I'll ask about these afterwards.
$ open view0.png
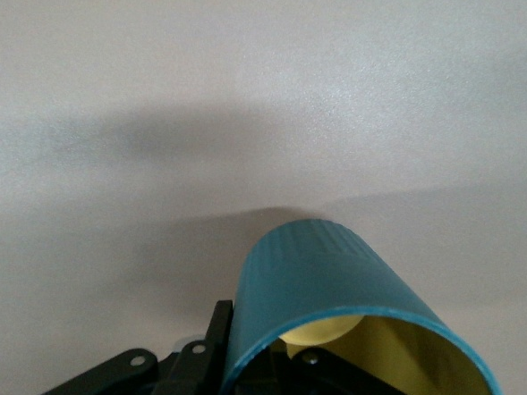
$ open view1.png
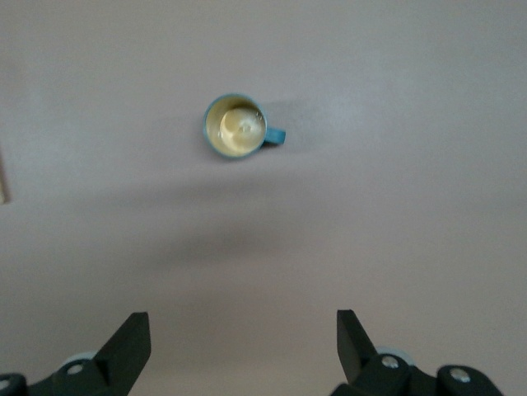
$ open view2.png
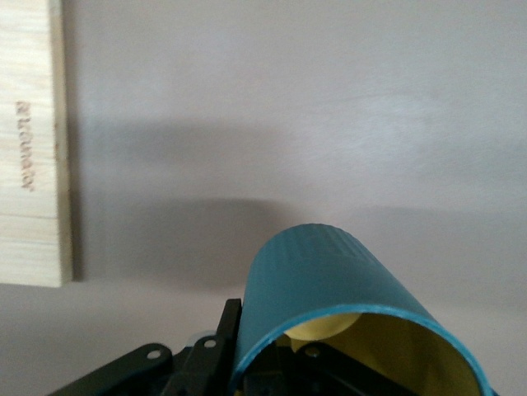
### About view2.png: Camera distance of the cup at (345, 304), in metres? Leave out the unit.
0.093

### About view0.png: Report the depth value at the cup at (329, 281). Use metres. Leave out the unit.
0.116

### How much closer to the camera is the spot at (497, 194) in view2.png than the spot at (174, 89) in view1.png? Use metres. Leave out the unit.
0.233

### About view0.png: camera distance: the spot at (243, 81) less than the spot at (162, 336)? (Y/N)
Y

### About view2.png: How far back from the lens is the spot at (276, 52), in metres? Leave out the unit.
0.246

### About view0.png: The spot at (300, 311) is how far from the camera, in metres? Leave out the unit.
0.100

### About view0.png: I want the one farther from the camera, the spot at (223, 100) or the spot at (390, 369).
spot at (223, 100)

